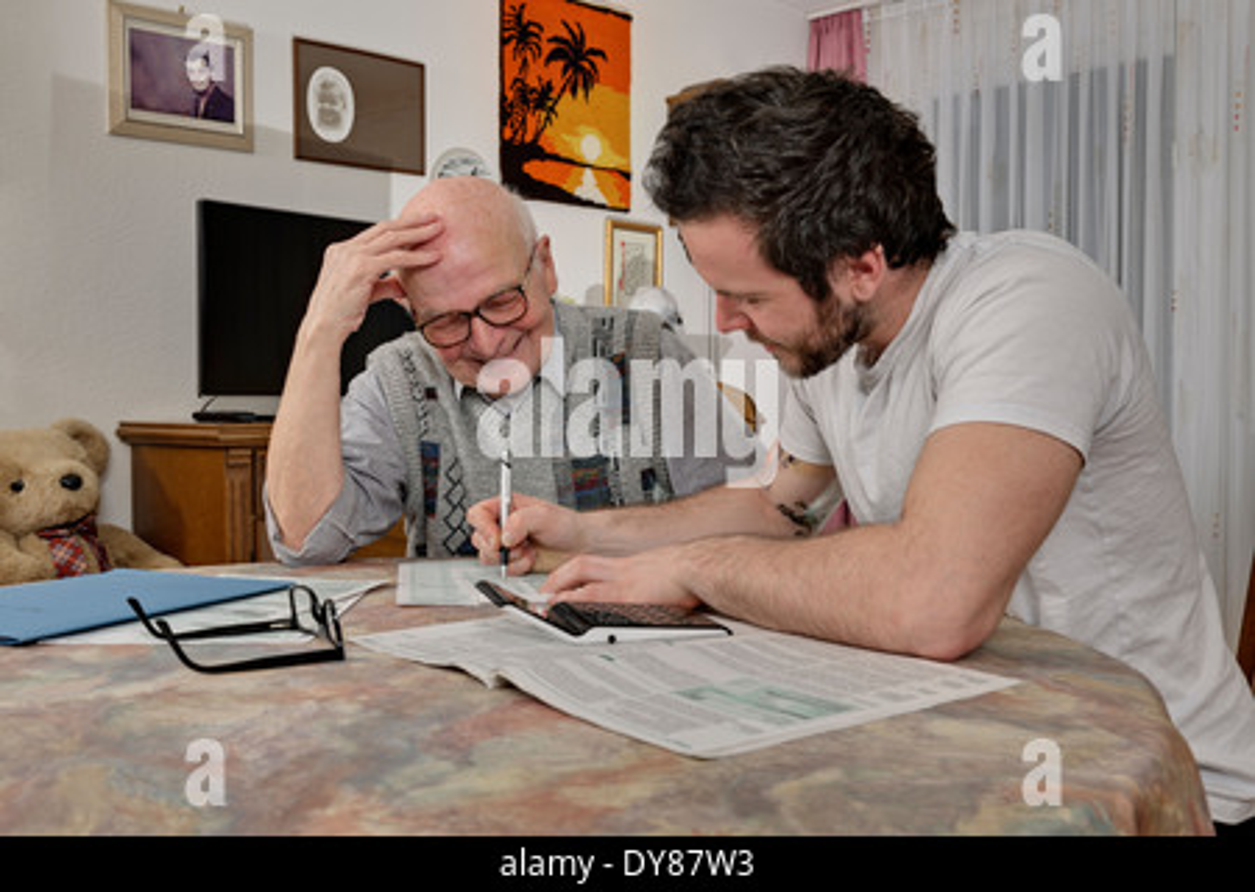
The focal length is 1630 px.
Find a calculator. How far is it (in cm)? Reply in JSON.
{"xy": [603, 620], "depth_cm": 118.7}
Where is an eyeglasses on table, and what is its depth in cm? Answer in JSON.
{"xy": [260, 628], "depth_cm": 121.1}
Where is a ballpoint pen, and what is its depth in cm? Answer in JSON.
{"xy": [506, 508], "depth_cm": 147.4}
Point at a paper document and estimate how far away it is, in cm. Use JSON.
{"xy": [695, 684], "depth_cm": 106.2}
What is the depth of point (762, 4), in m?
4.098
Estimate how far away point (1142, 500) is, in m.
1.332
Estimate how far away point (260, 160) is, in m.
2.919
